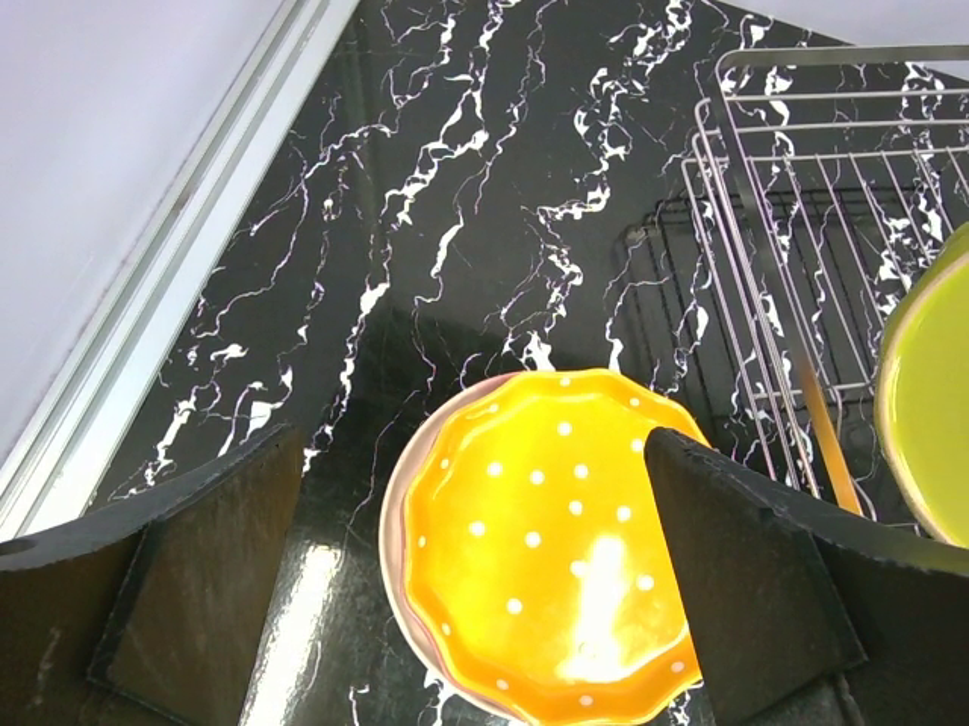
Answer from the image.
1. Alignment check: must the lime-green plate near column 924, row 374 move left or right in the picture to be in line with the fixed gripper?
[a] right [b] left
b
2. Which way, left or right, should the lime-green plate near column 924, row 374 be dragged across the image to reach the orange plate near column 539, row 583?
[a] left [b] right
a
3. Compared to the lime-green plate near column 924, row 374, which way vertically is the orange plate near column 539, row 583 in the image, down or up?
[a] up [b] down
b
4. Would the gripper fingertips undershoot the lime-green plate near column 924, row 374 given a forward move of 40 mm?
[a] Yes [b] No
a
